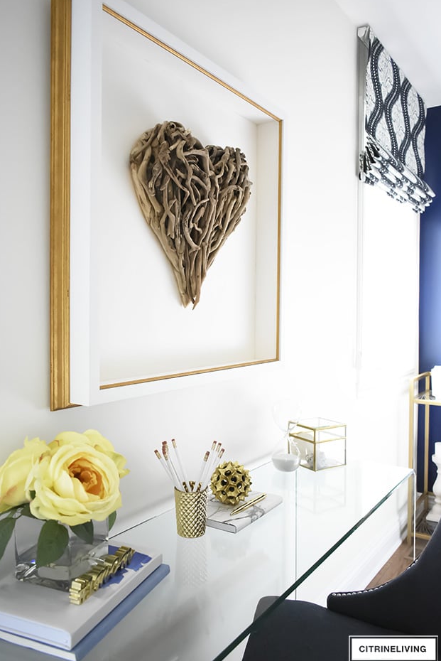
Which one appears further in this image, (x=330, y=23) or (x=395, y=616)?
(x=330, y=23)

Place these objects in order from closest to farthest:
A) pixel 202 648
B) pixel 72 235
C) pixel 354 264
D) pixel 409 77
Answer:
pixel 202 648
pixel 72 235
pixel 354 264
pixel 409 77

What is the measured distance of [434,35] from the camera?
247cm

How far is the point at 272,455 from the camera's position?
159 cm

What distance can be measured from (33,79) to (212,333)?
2.34 ft

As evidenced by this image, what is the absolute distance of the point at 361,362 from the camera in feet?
7.82

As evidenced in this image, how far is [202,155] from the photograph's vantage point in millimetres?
1267

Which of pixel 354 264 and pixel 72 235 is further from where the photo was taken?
pixel 354 264

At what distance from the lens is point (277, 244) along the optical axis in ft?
5.04

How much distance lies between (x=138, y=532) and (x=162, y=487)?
6.2 inches

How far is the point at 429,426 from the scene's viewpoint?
3490 millimetres

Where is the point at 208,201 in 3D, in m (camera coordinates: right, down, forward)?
(-0.03, -0.31, 1.29)

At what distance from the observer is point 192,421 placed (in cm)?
137

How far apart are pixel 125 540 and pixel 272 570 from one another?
30 centimetres

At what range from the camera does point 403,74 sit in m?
2.84

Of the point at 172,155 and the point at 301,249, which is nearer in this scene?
the point at 172,155

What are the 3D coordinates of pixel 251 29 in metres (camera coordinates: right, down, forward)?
(0.09, -0.87, 1.57)

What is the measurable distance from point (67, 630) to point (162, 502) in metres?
0.56

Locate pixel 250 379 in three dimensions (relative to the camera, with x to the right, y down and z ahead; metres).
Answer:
(0.09, 0.15, 1.63)

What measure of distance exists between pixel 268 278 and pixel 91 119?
0.74m

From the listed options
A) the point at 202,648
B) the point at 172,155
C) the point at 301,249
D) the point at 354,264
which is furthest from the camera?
the point at 354,264

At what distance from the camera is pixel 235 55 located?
1.50 metres

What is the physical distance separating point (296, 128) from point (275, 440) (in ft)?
3.48
